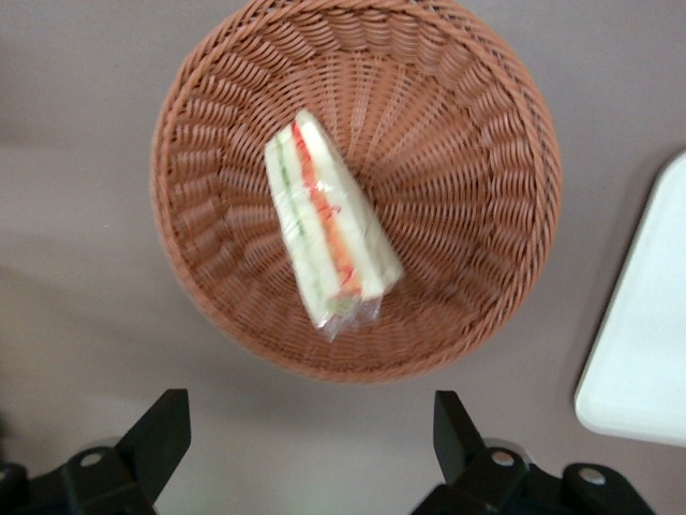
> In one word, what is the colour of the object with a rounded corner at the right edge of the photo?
White
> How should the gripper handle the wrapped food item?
It should grasp the item gently around its sides so that the soft contents are not crushed.
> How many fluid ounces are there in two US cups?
There are 16 US fluid ounces in two US cups.
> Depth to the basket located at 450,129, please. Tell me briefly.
Close to 30.8 centimetres.
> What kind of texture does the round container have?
A woven, wicker-like texture
